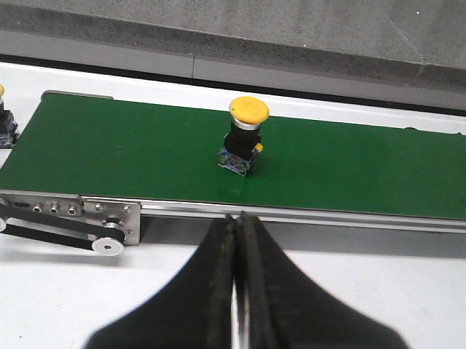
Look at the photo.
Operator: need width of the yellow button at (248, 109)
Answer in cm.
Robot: 4cm
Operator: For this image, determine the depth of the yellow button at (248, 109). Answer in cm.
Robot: 33cm
